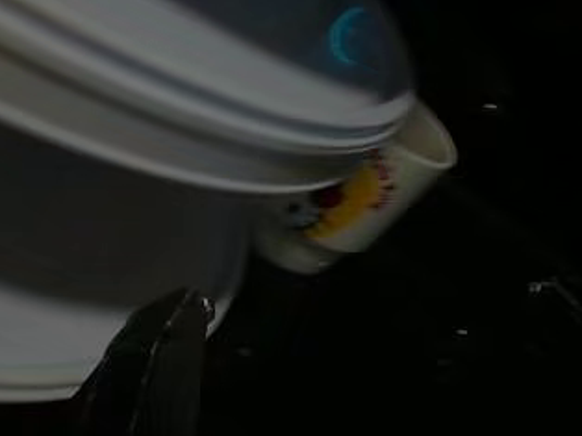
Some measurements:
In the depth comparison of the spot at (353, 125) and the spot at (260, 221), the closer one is the spot at (353, 125).
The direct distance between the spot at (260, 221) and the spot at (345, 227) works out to 38 millimeters.
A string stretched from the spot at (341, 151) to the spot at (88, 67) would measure 72 millimeters.
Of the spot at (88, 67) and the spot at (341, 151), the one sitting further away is the spot at (341, 151).
